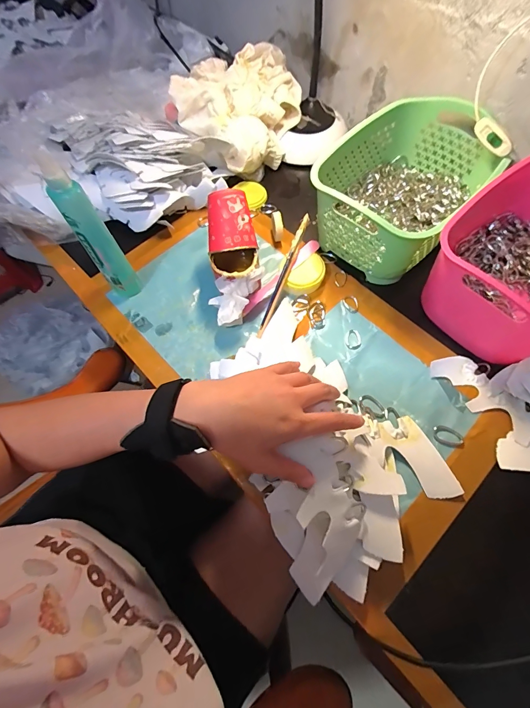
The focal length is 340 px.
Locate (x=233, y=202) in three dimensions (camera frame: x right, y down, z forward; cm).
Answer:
(-4.1, -19.8, 44.7)

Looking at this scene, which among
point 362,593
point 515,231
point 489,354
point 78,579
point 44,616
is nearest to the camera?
point 44,616

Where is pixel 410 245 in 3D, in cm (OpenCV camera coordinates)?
(18.4, -13.7, 43.3)

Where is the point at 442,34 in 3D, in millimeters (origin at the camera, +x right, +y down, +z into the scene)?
(248, -447, 479)

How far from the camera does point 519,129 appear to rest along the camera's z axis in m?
0.489

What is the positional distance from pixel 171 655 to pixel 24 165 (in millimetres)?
654

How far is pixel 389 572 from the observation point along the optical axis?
1.177 feet

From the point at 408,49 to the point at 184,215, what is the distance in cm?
43.1

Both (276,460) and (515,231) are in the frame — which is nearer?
(276,460)

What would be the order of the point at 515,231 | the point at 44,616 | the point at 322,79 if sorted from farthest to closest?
the point at 322,79 > the point at 515,231 > the point at 44,616

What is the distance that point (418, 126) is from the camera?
54.8cm

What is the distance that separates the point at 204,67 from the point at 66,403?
23.10 inches

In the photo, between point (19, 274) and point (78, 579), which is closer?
point (78, 579)

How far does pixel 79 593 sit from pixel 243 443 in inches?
6.34

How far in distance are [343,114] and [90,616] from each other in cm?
84.4

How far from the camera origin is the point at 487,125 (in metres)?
0.445

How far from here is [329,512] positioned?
327 mm

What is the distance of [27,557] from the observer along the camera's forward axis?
0.251 m

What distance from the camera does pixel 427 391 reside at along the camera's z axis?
1.461 ft

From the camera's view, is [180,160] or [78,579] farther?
[180,160]

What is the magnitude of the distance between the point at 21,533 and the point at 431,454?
415 mm

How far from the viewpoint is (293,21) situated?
62.4 cm

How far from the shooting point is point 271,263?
0.554 meters
